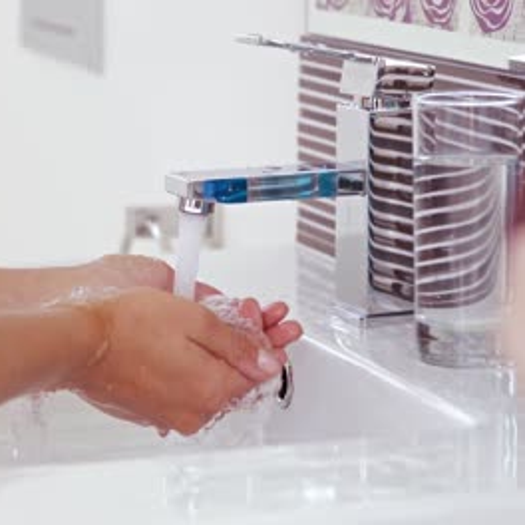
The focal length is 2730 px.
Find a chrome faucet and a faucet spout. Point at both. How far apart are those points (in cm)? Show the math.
Chrome faucet: pixel (345, 179), depth ≈ 171.4 cm
Faucet spout: pixel (267, 183), depth ≈ 166.5 cm
Difference across the image ≈ 5.3 cm
Depth difference = 171.4 - 166.5 = 4.9 cm
Straight-line distance = sqrt(difference across the image^2 + depth difference^2) = sqrt(5.3^2 + 4.9^2) = 7.2 cm
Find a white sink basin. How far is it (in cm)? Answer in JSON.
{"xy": [311, 418], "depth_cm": 171.7}
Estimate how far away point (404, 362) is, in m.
1.649
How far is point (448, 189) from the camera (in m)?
1.602
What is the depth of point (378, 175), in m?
1.717
